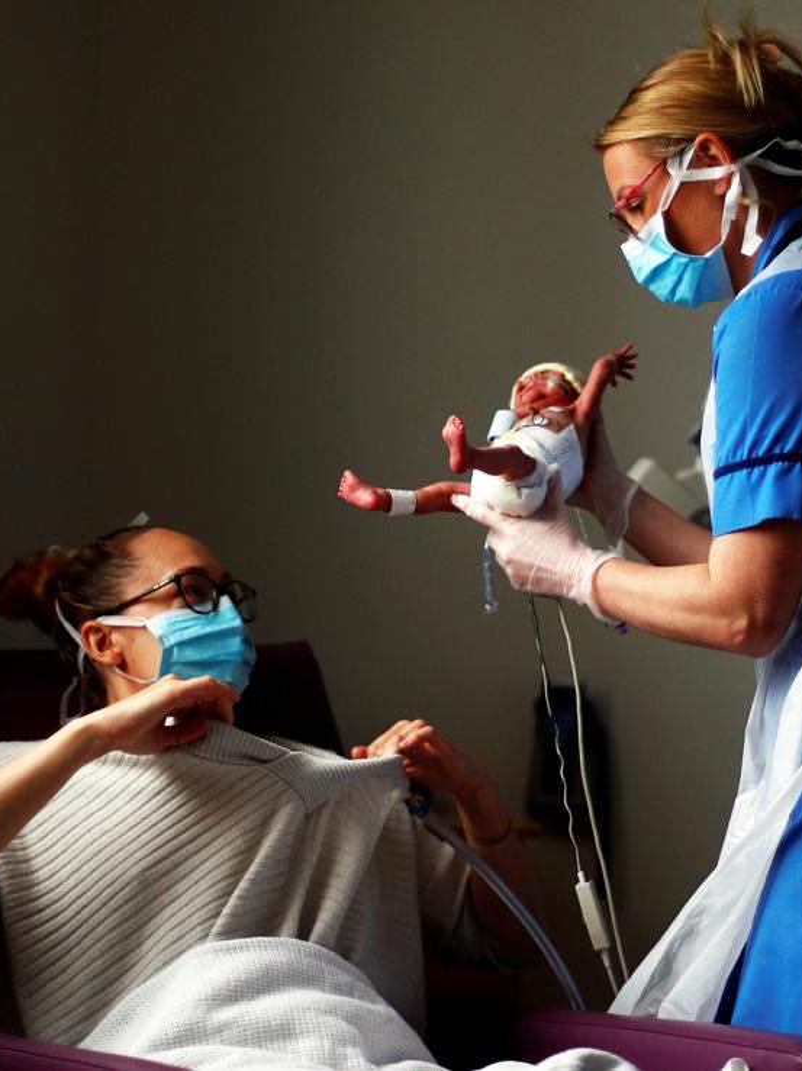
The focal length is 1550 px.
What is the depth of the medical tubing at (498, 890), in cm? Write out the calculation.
Edge pixels: (413, 791), (585, 1001)
Physical size ≈ 30.8 cm
Size in the image = √((585 - 413)² + (1001 - 791)²) = 271 px
Depth = focal length × physical size / size in the image = 1550 × 30.8 / 271 = 176.2 cm
